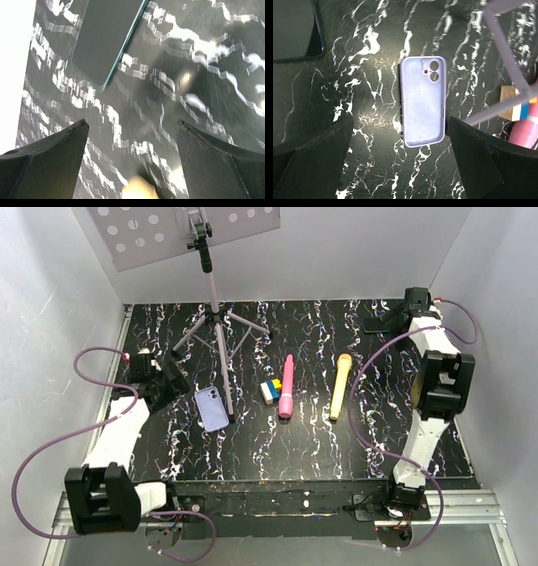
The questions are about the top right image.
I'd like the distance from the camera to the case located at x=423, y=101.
That's 0.275 meters.

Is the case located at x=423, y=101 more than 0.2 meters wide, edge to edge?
No.

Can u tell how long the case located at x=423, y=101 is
0.152 meters or so.

